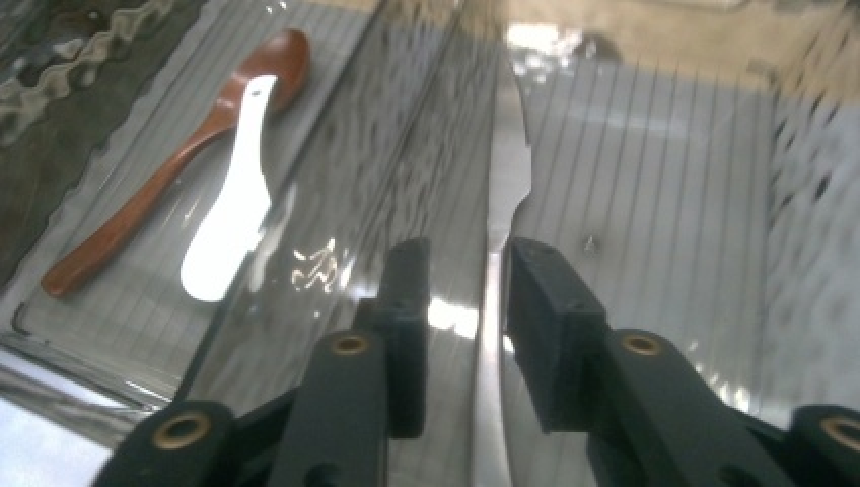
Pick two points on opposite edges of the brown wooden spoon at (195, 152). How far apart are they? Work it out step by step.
True span ≈ 18.0 cm
Opposite edges: (53, 295), (307, 41)
Apparent span = √((307 − 53)² + (295 − 41)²) = 359 px
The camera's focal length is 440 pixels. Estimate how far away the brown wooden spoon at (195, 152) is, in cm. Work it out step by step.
Depth = focal length × true span ÷ apparent span = 440 × 18.0 ÷ 359 = 22.1 cm
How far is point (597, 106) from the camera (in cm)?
23.3
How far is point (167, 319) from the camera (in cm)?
20.9
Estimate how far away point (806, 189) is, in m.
0.180
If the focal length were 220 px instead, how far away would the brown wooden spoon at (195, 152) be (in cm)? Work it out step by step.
Depth = focal length × true span ÷ apparent span = 220 × 18.0 ÷ 359 = 11.0 cm
